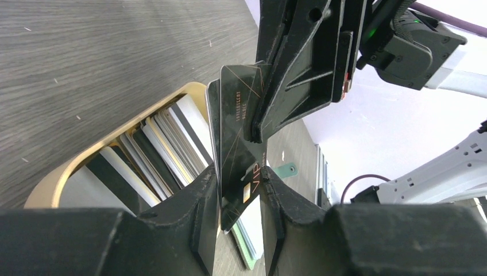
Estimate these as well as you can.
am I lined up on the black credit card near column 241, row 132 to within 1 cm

No.

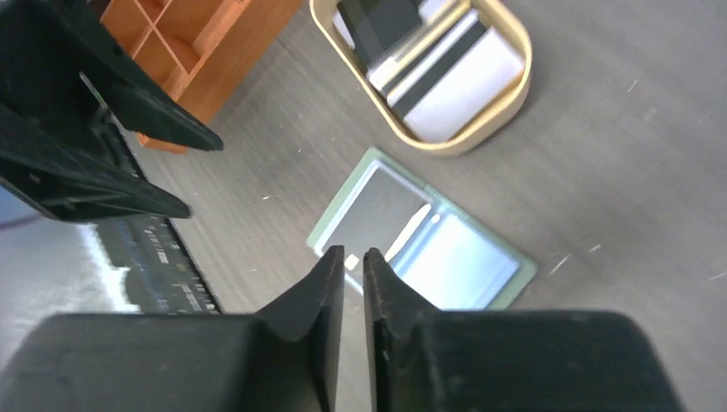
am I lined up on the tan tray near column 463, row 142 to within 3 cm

No.

